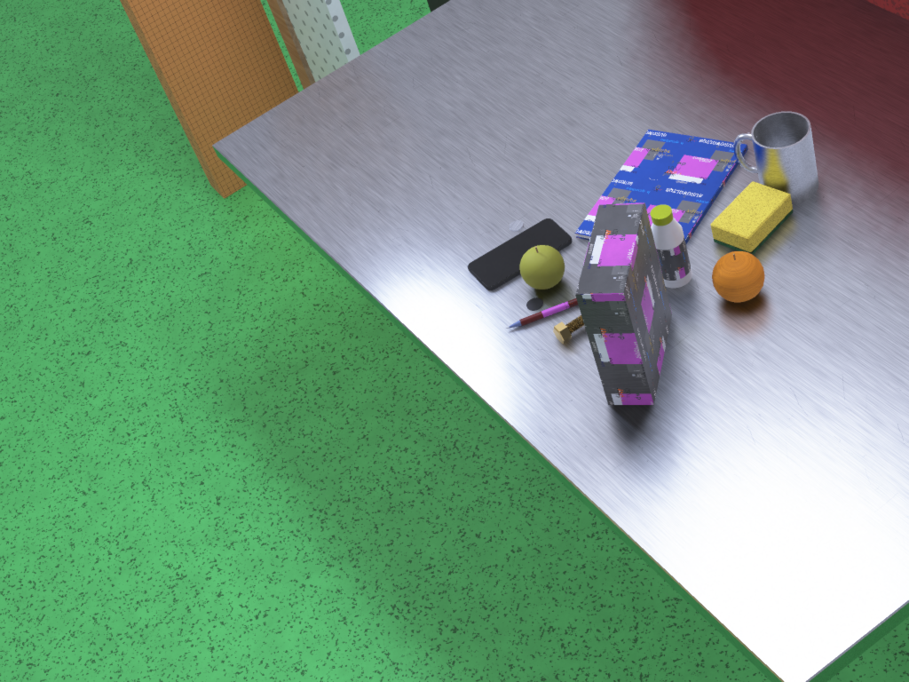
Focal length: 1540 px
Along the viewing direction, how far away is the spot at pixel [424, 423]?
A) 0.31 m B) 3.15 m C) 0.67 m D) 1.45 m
B) 3.15 m
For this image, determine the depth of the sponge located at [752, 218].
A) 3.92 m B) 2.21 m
B) 2.21 m
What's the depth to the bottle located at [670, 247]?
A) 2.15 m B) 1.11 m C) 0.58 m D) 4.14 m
A) 2.15 m
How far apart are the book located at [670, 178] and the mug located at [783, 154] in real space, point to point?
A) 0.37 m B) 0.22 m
B) 0.22 m
